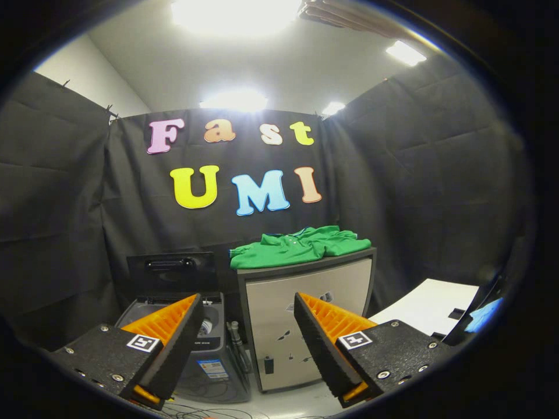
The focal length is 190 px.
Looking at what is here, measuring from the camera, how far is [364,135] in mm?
1170

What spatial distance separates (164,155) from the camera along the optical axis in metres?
1.05

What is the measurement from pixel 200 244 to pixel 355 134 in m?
1.40

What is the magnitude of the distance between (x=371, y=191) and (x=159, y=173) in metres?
1.37

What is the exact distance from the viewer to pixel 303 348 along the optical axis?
0.47m

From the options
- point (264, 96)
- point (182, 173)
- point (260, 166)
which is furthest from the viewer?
point (264, 96)

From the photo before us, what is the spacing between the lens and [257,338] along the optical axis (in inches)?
16.79

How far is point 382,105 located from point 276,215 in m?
1.17

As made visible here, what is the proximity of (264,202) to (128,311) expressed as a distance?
1032 mm

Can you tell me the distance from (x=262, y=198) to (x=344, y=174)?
0.64 m

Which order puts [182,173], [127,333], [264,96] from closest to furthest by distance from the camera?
[127,333], [182,173], [264,96]

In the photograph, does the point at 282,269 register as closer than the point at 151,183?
Yes

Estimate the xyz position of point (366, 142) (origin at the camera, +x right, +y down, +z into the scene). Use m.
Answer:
(0.628, -0.534, 1.168)

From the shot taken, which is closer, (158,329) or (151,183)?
(158,329)

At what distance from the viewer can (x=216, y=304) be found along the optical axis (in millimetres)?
574

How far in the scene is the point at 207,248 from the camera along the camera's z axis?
1.07m

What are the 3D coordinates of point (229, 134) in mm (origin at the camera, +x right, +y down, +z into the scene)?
(-342, -637, 1259)

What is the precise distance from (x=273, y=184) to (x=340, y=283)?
928 mm

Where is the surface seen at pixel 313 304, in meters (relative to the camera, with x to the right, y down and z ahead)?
(0.029, 0.081, 0.127)

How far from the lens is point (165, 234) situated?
3.208ft

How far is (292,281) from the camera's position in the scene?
438 mm

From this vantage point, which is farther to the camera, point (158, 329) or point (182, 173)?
point (182, 173)

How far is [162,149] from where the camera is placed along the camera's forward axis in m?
1.04
